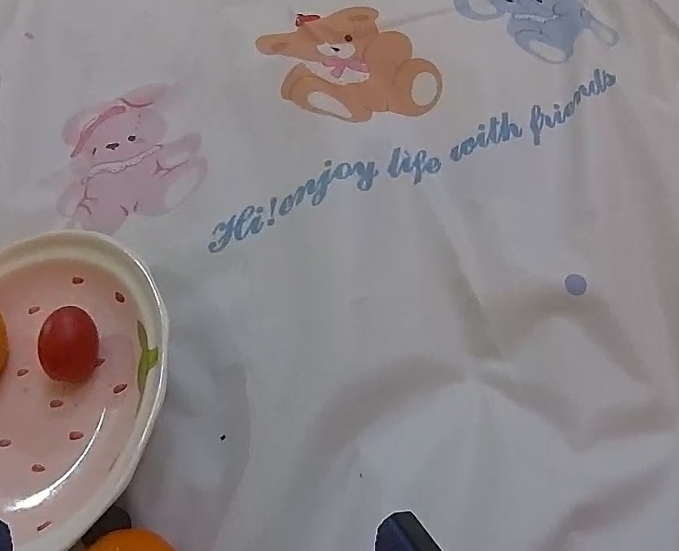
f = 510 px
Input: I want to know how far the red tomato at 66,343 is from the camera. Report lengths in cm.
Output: I'd say 21.9 centimetres.
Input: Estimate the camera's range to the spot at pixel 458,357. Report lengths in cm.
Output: Maybe 21.2 centimetres.
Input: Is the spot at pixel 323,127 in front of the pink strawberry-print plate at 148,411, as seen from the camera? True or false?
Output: False
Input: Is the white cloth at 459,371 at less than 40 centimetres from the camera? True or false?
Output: True
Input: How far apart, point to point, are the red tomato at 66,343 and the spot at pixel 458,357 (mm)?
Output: The distance is about 184 millimetres.
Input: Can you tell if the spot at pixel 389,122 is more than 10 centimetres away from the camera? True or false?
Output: True
